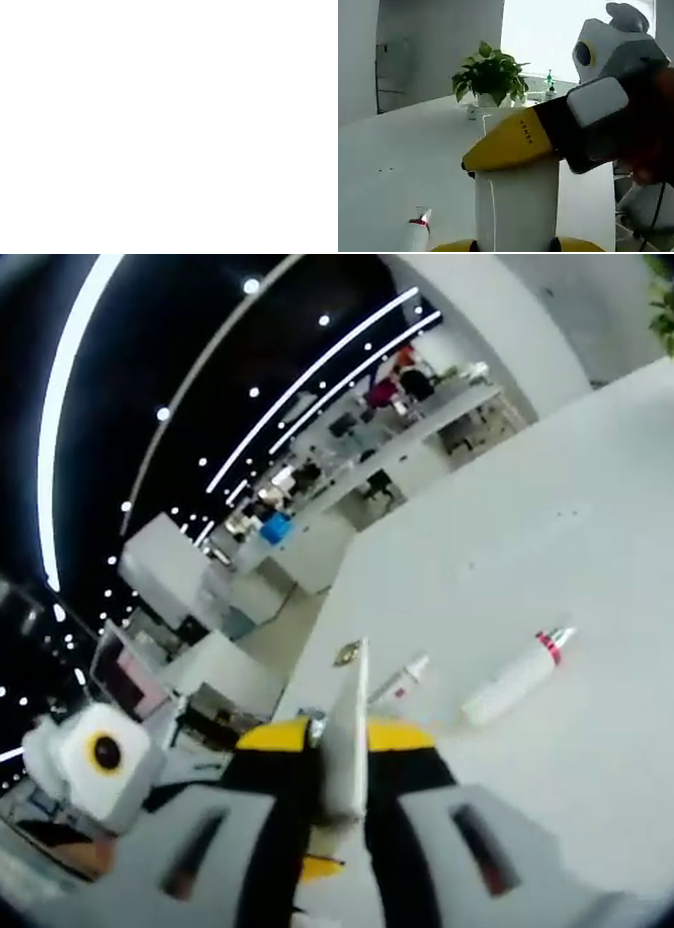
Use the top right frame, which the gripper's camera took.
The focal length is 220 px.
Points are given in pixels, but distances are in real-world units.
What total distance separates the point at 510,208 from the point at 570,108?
2.40 inches

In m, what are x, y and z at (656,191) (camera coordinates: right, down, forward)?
(0.863, 0.361, 0.961)

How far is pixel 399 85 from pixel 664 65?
11.171 feet

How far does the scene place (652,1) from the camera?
5.370ft

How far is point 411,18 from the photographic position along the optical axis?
2653 mm

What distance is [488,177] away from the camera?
0.11 meters

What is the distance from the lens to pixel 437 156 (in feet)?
2.10

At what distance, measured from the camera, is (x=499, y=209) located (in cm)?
10.3

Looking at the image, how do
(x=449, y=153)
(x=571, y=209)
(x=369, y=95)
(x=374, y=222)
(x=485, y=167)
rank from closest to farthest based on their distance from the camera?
(x=485, y=167), (x=374, y=222), (x=571, y=209), (x=449, y=153), (x=369, y=95)

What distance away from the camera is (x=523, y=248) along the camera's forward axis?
0.311 feet

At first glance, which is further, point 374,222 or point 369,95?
point 369,95

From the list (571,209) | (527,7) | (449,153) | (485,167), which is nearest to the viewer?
(485,167)

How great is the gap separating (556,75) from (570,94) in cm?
225.3

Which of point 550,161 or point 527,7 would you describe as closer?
point 550,161

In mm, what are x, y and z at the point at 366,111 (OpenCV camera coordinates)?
(-1866, -223, 2430)

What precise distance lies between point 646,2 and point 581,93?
2542 mm

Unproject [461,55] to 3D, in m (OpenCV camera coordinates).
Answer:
(-0.562, -0.890, 2.535)

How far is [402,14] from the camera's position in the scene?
105.91 inches

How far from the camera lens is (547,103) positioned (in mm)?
116

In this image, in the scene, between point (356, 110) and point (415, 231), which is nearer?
point (415, 231)

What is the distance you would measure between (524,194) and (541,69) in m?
2.31

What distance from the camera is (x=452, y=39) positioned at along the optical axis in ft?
8.27

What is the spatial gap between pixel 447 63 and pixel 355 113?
1.38 meters
